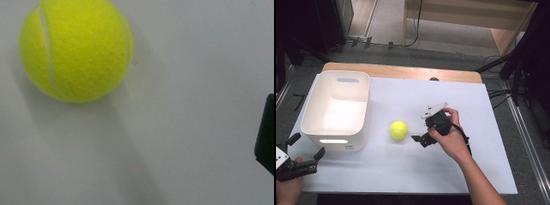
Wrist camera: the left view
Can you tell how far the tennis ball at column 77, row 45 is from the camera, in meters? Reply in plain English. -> The distance between the lens and the tennis ball at column 77, row 45 is 0.134 metres.
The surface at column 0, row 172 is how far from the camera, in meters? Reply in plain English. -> The distance between the camera and the surface at column 0, row 172 comes out to 0.159 metres.
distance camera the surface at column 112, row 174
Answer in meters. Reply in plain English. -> The z-distance from the camera to the surface at column 112, row 174 is 0.171 metres.
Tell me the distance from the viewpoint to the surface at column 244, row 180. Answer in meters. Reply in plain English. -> The distance between the lens and the surface at column 244, row 180 is 0.184 metres.
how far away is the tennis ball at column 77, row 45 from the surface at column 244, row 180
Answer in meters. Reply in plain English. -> The Euclidean distance from the surface at column 244, row 180 to the tennis ball at column 77, row 45 measures 0.136 metres.
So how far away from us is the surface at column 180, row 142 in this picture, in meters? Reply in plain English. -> In camera coordinates, the surface at column 180, row 142 has a depth of 0.187 metres.
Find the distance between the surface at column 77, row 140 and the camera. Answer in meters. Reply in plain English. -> The surface at column 77, row 140 is at a depth of 0.175 metres.
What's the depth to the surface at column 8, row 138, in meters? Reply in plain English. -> The distance between the camera and the surface at column 8, row 138 comes out to 0.168 metres.
